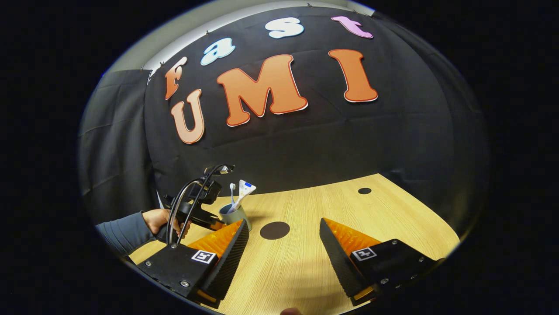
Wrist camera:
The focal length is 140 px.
| estimated depth of pixel (201,153) (inches) | 26.7 |
| depth of pixel (208,110) (inches) | 23.0 |
| more remote of pixel (184,122) and pixel (337,229) | pixel (184,122) |
| estimated depth of pixel (281,107) (inches) | 20.6 |
| camera-to-pixel (312,179) distance (inches) | 24.2 |
| sensor-to-pixel (306,168) distance (inches) | 23.7 |
| estimated 3D distance, pixel (306,168) to pixel (337,229) (inches) | 19.5 |
| Euclidean distance pixel (208,110) to pixel (281,107) (inches) | 14.6 |
